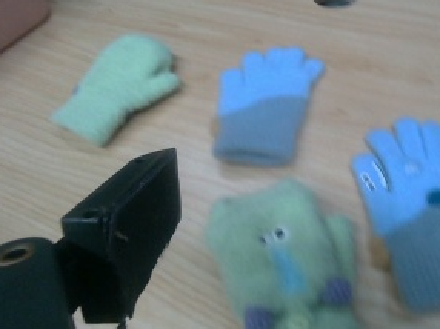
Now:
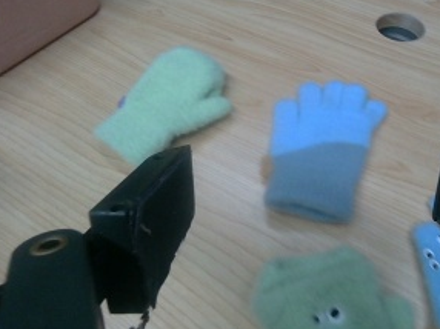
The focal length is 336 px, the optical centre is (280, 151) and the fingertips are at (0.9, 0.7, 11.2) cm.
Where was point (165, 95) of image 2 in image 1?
[116, 77]
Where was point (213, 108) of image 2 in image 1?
[162, 83]
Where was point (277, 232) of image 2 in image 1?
[228, 181]
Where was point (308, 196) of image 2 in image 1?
[251, 142]
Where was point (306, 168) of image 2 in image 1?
[250, 121]
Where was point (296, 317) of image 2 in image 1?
[243, 240]
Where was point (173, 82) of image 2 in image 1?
[122, 65]
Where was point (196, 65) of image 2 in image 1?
[143, 48]
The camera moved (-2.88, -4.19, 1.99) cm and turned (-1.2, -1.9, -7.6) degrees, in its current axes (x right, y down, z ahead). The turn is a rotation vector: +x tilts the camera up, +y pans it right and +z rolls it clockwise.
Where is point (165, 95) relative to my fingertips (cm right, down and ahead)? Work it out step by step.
Same point in image 1: (116, 77)
Lens distortion: small
Without the rotation = (116, 77) rotated by (1.2, 1.9, 7.6) degrees = (140, 51)
Parallax in y = 51 - 95 = -44 px
Pixels from centre = 51 - 151 = -100 px
Depth = (focal length · move down - pixels from centre · move ahead) / parallax = (336 · (-4.19) - (-100) · 1.99) / (-44) = (-1407.84 - (-199)) / (-44) = -1208.84 / (-44) = 27.5 cm
Right of the camera = (x - centre x) · depth / focal length = (165 - 280) · 27.5 / 336 = -9.4 cm
Down from the camera = (y - centre y) · depth / focal length = (95 - 151) · 27.5 / 336 = -4.6 cm
Offset = (right, down, depth) - fingertips = (-9.4, -4.6, 27.5) - (0.9, 0.7, 11.2) = (-10.3, -5.3, 16.3) cm
Between the fingers? no
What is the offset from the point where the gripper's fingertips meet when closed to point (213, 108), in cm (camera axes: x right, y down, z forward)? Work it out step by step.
Same point in image 1: (162, 83)
Lens distortion: small
Without the rotation = (162, 83) rotated by (1.2, 1.9, 7.6) degrees = (184, 62)
Parallax in y = 62 - 108 = -46 px
Pixels from centre = 62 - 151 = -89 px
Depth = (focal length · move down - pixels from centre · move ahead) / parallax = (336 · (-4.19) - (-89) · 1.99) / (-46) = (-1407.84 - (-177.11)) / (-46) = -1230.73 / (-46) = 26.8 cm
Right of the camera = (x - centre x) · depth / focal length = (213 - 280) · 26.8 / 336 = -5.3 cm
Down from the camera = (y - centre y) · depth / focal length = (108 - 151) · 26.8 / 336 = -3.4 cm
Offset = (right, down, depth) - fingertips = (-5.3, -3.4, 26.8) - (0.9, 0.7, 11.2) = (-6.2, -4.1, 15.6) cm
Between the fingers? no
